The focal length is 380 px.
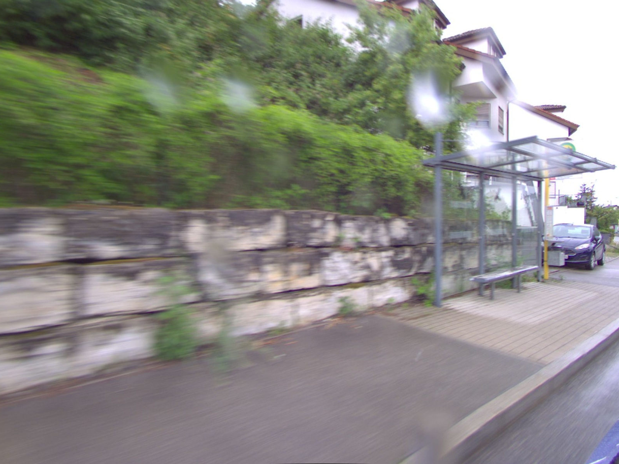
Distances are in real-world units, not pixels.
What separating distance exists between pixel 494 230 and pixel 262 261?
630 cm

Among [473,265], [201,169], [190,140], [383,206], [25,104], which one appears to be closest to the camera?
[25,104]

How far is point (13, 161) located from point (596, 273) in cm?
1330

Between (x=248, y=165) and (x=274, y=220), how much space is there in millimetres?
903

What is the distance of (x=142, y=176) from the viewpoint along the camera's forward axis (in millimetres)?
4625

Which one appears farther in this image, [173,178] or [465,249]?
[465,249]

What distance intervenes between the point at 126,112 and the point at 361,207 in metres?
3.79

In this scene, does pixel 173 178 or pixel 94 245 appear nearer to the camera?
pixel 94 245

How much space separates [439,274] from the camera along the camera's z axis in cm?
677

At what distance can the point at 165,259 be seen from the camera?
3.90m

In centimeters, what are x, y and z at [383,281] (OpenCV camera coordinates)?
(114, 73, 586)

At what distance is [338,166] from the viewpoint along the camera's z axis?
19.3ft

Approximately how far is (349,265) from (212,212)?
2152 millimetres

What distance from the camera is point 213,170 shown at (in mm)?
5105

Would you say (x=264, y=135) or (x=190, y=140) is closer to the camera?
(x=190, y=140)

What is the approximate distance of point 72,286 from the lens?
11.5 feet

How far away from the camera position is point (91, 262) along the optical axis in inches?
142

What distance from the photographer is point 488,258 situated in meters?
8.21

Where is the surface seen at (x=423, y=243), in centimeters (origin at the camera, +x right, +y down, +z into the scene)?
(201, 19, 670)

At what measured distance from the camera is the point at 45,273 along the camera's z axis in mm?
3291

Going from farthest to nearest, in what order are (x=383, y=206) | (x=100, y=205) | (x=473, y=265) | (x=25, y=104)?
(x=473, y=265) > (x=383, y=206) > (x=100, y=205) > (x=25, y=104)

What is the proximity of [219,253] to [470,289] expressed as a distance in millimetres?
5208

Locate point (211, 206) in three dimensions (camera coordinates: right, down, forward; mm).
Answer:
(-1284, -319, 5091)
